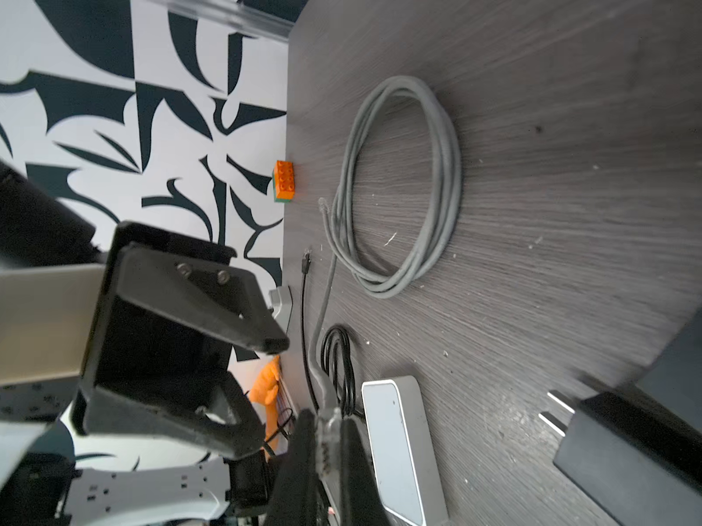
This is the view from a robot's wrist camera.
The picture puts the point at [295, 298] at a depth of 60.6 centimetres.
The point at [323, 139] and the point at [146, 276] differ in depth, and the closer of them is the point at [146, 276].
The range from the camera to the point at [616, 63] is 13.8 centimetres.
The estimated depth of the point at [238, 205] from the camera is 69.4 centimetres.
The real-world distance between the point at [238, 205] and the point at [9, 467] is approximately 53.4 centimetres.
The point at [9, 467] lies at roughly 26.0 centimetres from the camera.
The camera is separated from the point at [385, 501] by 26.8 centimetres.
